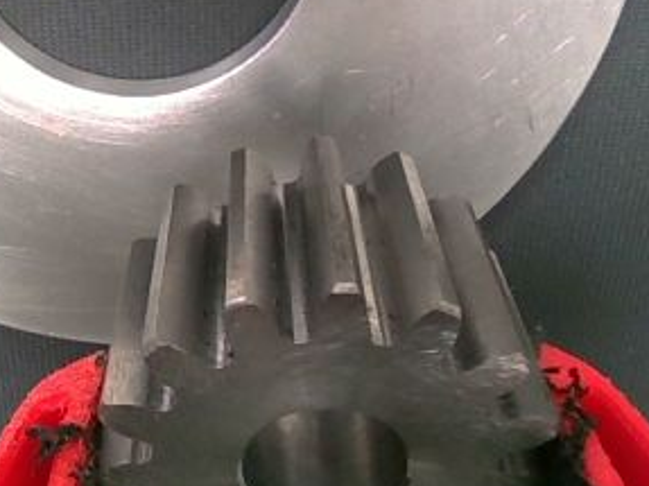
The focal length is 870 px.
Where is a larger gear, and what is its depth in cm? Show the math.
Position in the image: (324, 398)
Edge pixels: (115, 333), (554, 421)
Apparent span = sqrt((554 - 115)^2 + (421 - 333)^2) = 448 px
Real span ≈ 4.1 cm
Distance = focal length * real span / apparent span = 870 * 4.1 / 448 = 8.0 cm
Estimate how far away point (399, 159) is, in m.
0.088
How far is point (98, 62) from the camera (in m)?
0.128
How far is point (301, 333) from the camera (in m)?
0.073
